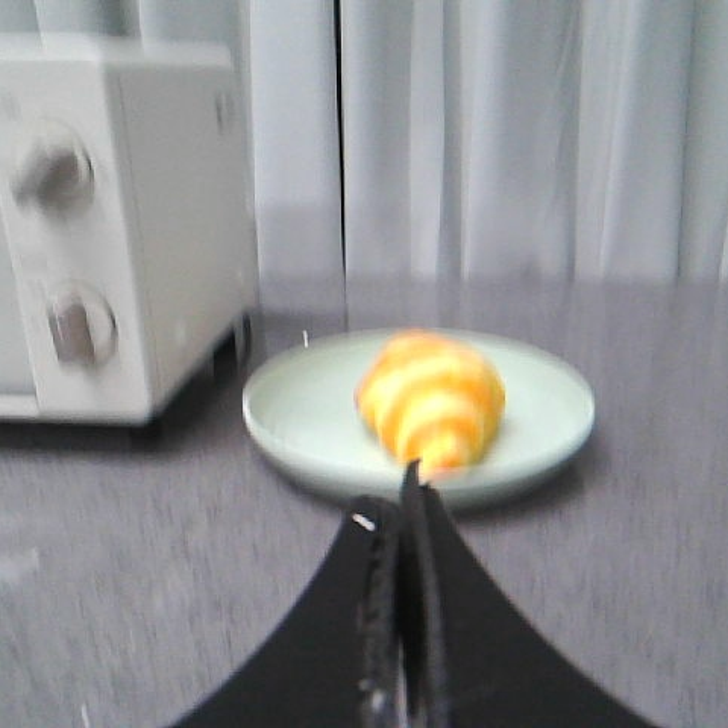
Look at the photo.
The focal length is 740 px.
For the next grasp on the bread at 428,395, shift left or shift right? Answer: For the bread at 428,395, it's right.
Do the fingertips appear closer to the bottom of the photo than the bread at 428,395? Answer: Yes.
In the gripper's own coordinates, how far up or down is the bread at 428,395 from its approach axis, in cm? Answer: It's 8.7 centimeters down in the gripper's frame.
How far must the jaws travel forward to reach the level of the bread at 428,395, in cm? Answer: 25.3 centimeters along the approach axis.
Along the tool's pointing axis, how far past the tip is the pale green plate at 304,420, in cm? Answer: 29.5 centimeters from the fingertips.
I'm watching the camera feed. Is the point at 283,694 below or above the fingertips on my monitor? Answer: In the photo, the point at 283,694 is below the fingertips.
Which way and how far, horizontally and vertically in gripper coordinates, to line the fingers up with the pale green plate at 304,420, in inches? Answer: Go 1.9 inches left and 4.8 inches down.
